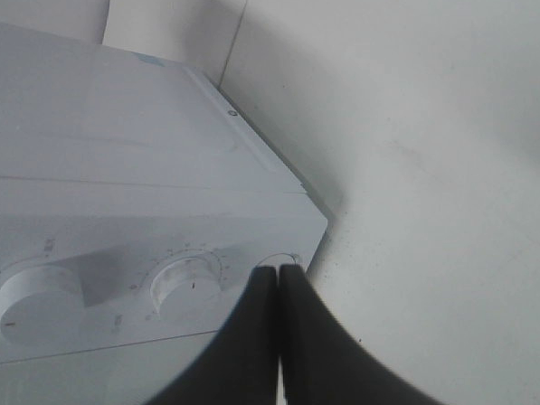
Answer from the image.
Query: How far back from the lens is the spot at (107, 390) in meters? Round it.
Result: The camera is separated from the spot at (107, 390) by 0.29 m.
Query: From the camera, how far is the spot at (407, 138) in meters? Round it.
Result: The spot at (407, 138) appears at a camera distance of 0.25 m.
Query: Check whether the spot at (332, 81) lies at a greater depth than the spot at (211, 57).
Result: no
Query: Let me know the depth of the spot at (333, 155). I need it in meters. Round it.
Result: The range from the camera to the spot at (333, 155) is 0.31 m.
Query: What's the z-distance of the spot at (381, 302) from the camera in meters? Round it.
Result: The spot at (381, 302) sits 0.27 m from the camera.
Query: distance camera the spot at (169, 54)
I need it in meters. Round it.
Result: The spot at (169, 54) lies at roughly 0.54 m from the camera.
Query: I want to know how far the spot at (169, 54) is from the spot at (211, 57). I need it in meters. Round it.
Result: The direct distance between the spot at (169, 54) and the spot at (211, 57) works out to 0.11 m.
